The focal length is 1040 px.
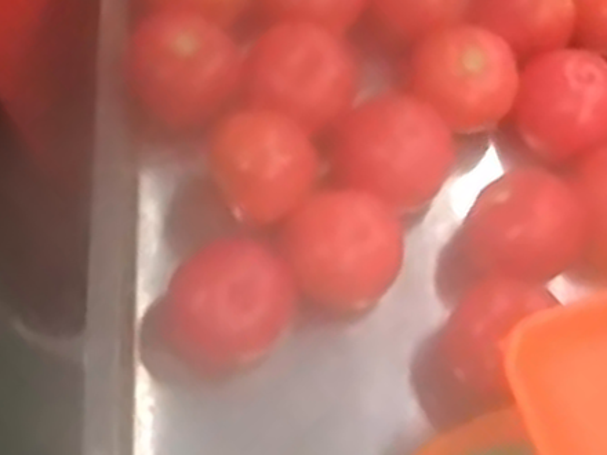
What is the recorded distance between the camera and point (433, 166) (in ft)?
2.153

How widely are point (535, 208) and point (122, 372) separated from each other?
26.5 centimetres

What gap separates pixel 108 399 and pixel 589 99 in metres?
0.357

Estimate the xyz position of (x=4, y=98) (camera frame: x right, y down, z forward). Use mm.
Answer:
(-239, -103, 825)

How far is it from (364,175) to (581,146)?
6.01 inches

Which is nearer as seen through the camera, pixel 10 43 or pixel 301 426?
pixel 301 426

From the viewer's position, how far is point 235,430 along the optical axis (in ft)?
2.038

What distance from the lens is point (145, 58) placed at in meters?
0.672

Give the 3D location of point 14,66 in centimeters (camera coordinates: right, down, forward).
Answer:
(-23.0, -12.8, 81.9)

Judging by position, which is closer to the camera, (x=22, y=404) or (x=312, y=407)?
(x=312, y=407)

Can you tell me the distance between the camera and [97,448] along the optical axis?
1.921ft

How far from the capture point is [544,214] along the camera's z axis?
0.620m

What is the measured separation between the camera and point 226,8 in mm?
710

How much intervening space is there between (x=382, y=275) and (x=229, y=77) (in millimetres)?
161

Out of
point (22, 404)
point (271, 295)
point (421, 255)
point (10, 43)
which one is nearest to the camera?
point (271, 295)

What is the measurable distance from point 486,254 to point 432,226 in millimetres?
63

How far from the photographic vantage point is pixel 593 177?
657 mm

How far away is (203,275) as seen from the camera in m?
0.607

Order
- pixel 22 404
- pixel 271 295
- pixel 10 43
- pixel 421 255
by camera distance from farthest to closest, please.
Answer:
pixel 22 404, pixel 10 43, pixel 421 255, pixel 271 295

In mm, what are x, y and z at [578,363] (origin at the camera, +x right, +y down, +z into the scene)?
(148, 73, 560)

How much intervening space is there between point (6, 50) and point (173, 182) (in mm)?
221

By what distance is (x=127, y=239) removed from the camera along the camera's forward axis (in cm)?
65.4

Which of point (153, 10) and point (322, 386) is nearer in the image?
point (322, 386)
